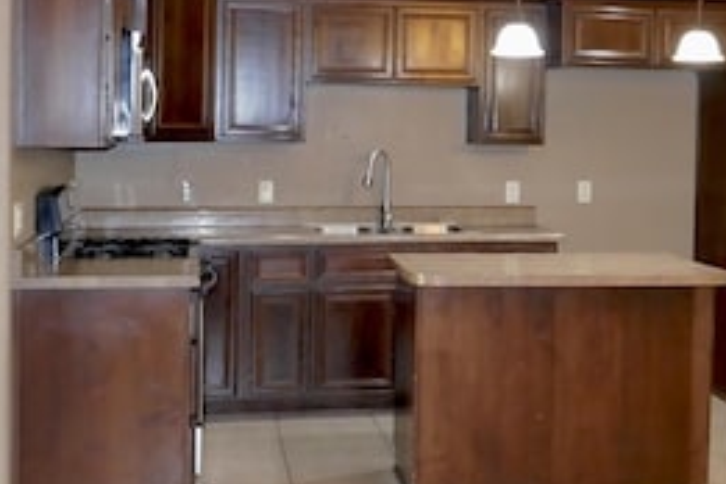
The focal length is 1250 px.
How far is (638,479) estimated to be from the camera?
498cm

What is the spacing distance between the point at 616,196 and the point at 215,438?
2693 millimetres

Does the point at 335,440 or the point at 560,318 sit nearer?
the point at 560,318

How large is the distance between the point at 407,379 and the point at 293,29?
233cm

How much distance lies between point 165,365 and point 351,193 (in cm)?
254

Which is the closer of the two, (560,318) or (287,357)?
(560,318)

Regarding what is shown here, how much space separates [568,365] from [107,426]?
1756 millimetres

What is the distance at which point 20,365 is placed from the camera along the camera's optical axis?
4641 mm

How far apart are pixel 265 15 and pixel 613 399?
113 inches

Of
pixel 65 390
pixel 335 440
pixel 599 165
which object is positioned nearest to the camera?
pixel 65 390

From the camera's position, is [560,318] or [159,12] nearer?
[560,318]

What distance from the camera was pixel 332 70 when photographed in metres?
6.65

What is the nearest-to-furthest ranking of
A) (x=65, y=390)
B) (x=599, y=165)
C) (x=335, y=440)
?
(x=65, y=390)
(x=335, y=440)
(x=599, y=165)

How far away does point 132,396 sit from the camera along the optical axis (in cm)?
467

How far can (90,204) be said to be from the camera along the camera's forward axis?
6806 millimetres

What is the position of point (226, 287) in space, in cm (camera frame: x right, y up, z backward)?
(-68, -23, -642)

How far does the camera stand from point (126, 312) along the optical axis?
465cm

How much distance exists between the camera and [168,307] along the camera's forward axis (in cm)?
467

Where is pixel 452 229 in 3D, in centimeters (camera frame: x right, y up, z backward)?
(50, 7, -700)

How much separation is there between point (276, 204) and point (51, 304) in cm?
248

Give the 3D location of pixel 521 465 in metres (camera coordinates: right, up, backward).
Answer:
(0.63, -0.88, -4.94)

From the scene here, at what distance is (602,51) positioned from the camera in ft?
21.7

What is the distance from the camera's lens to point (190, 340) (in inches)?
189
